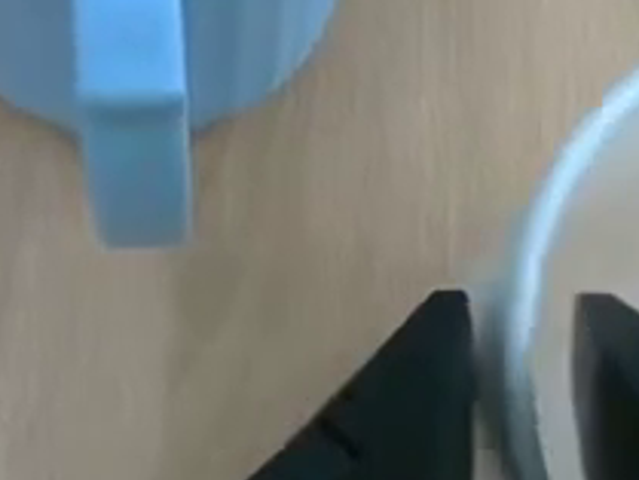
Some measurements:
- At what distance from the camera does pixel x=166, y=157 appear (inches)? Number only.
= 5.2
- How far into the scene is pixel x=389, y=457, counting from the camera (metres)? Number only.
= 0.070
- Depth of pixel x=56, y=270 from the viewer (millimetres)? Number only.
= 195
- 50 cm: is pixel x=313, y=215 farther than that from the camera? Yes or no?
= No.
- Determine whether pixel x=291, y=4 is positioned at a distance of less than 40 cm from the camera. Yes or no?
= Yes.
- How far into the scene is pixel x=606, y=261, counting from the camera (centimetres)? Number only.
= 15.5
